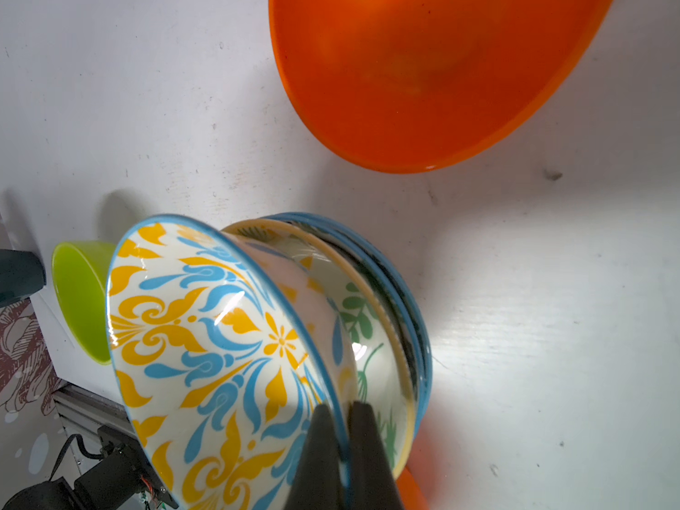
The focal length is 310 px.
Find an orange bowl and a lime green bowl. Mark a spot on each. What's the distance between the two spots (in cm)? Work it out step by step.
Orange bowl: pixel (420, 62), depth ≈ 14.1 cm
Lime green bowl: pixel (76, 291), depth ≈ 30.7 cm
Gap across the image ≈ 32.4 cm
Depth gap = 30.7 - 14.1 = 16.6 cm
Straight-line distance = √(gap across the image² + depth gap²) = √(32.4² + 16.6²) = 36.4 cm
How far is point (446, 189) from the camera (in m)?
0.16
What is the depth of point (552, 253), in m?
0.14
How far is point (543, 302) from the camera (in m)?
0.15
